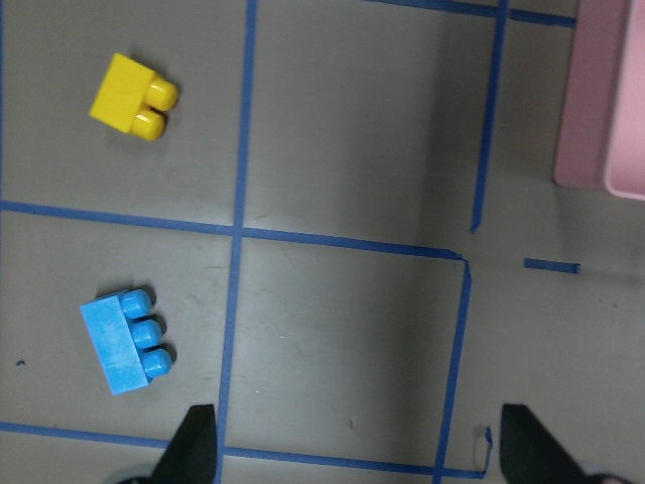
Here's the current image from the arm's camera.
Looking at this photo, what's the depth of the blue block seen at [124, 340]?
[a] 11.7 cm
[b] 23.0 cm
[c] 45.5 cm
[c] 45.5 cm
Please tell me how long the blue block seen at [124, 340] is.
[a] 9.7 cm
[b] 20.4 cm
[a] 9.7 cm
